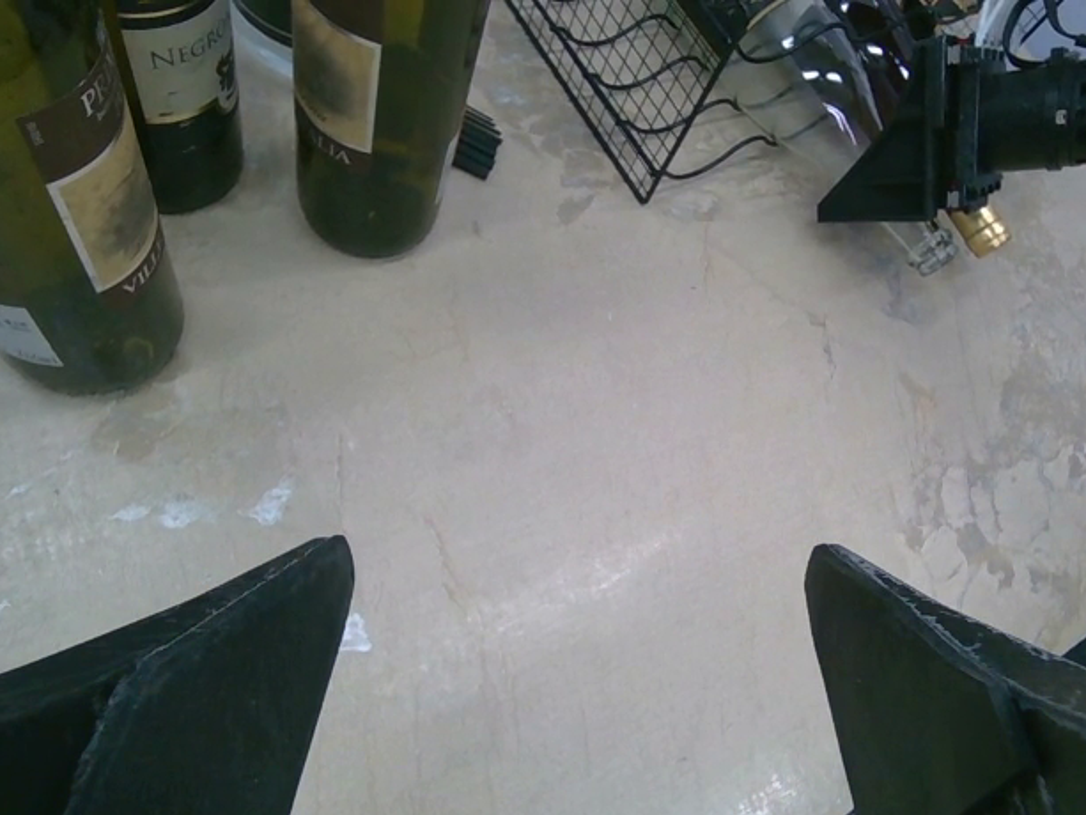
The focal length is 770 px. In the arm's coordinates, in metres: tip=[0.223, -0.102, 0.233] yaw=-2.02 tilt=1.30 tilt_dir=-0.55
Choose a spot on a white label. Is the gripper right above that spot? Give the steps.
White label: pixel (2, 323)
Where the gripper would land: (430, 687)
Offset right in the picture ≈ -0.172 m
Offset up in the picture ≈ 0.107 m
Picture right, in the arm's axes = (cos(yaw), sin(yaw)) = (cos(-2.02), sin(-2.02)) = (-0.434, -0.901)
Picture up, in the arm's axes = (-sin(yaw), cos(yaw)) = (0.901, -0.434)
Move = offset right × picture right + offset up × picture up = -0.172 × (-0.434, -0.901) + 0.107 × (0.901, -0.434) = (0.171, 0.109) m
New position = tip + move = (0.223, -0.102) + (0.171, 0.109) = (0.394, 0.007) m
Distance to move = √(0.171² + 0.109²) = 0.203 m
Lined up (within 0.02 m)? 0.203 ≥ 0.02, so no
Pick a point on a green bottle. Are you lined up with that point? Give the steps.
Green bottle: pixel (176, 45)
Where the gripper would land: (430, 687)
Offset right in the picture ≈ -0.137 m
Offset up in the picture ≈ 0.219 m
Picture right, in the arm's axes = (cos(yaw), sin(yaw)) = (cos(-2.02), sin(-2.02)) = (-0.434, -0.901)
Picture up, in the arm's axes = (-sin(yaw), cos(yaw)) = (0.901, -0.434)
Move = offset right × picture right + offset up × picture up = -0.137 × (-0.434, -0.901) + 0.219 × (0.901, -0.434) = (0.257, 0.028) m
New position = tip + move = (0.223, -0.102) + (0.257, 0.028) = (0.480, -0.074) m
Distance to move = √(0.257² + 0.028²) = 0.259 m
Lined up (within 0.02 m)? 0.259 ≥ 0.02, so no
